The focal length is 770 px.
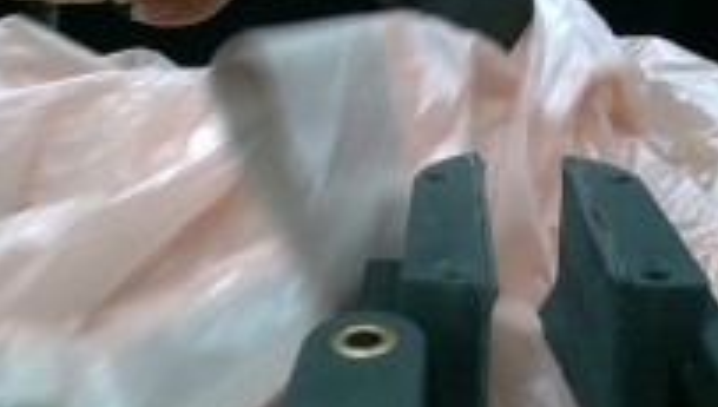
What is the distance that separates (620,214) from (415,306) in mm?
28

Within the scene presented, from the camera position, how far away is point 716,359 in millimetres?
64

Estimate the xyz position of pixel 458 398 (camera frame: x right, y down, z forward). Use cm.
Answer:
(1.0, 1.9, 7.6)

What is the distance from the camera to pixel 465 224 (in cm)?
8.6

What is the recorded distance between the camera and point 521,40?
12.5cm

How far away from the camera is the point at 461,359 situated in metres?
0.07

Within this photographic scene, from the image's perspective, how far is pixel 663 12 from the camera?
162.6 centimetres

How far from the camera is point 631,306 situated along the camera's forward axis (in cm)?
7.2

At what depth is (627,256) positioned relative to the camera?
0.08 metres

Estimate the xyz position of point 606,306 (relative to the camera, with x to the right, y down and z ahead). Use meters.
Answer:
(0.025, 0.010, 0.076)

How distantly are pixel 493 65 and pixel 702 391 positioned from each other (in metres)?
0.07

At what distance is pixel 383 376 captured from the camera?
0.218 feet

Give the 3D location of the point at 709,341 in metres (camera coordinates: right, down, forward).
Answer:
(0.032, 0.013, 0.066)

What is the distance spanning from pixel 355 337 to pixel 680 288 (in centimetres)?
3.2

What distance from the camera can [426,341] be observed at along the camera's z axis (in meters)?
0.08
